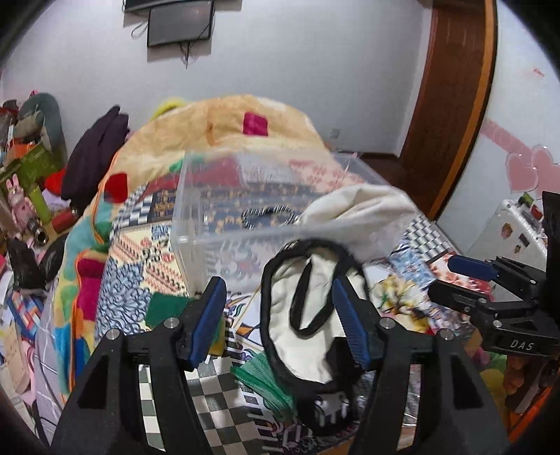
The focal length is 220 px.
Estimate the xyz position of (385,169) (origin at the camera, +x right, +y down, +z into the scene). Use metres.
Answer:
(1.030, -0.556, 1.883)

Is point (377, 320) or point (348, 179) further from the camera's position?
point (348, 179)

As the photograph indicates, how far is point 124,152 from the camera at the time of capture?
0.52 metres

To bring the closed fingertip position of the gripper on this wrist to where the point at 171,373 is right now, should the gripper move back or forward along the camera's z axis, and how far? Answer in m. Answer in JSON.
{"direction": "back", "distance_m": 0.084}

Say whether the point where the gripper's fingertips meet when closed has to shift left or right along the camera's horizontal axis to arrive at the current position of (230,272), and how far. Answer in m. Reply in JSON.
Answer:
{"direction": "left", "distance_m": 0.043}

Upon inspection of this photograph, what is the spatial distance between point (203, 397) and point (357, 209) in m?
0.22

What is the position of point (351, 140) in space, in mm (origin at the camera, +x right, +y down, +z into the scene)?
(653, -781, 1794)

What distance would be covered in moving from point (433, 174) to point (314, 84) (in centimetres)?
133.7

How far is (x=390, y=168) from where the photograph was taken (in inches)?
75.86

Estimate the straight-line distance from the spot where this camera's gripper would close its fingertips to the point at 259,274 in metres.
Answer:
0.07

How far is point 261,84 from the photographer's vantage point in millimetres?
1238

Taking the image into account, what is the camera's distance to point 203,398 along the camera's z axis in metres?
0.12

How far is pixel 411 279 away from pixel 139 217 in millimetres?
374

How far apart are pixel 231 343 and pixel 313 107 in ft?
5.52

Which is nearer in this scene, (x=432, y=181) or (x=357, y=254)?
(x=357, y=254)

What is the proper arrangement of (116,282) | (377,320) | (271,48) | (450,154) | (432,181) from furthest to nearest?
(432,181)
(450,154)
(271,48)
(116,282)
(377,320)

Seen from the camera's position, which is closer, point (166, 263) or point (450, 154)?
point (166, 263)

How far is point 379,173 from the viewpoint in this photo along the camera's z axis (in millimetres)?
1788

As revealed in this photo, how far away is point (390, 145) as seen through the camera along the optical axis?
1.97m

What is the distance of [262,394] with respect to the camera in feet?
0.37

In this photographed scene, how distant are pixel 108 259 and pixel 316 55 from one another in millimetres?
1658

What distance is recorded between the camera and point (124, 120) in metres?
0.61

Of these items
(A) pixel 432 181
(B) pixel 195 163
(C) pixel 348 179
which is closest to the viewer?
(B) pixel 195 163

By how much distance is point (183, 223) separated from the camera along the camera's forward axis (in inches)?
6.18

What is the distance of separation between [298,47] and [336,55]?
1.023 ft

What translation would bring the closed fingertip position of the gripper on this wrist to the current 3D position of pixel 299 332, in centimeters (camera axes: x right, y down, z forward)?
(1.3, 3.7, 0.1)

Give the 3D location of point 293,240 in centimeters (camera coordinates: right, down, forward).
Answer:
(1.1, 1.2, 17.2)
